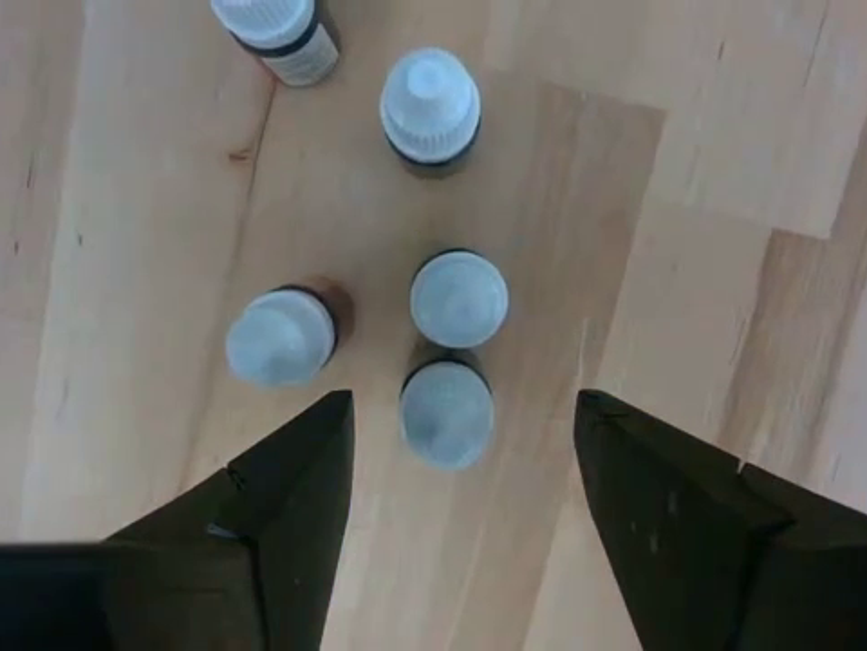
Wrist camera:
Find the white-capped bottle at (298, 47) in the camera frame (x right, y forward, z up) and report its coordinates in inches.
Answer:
(-0.9, 4.4, 2.1)
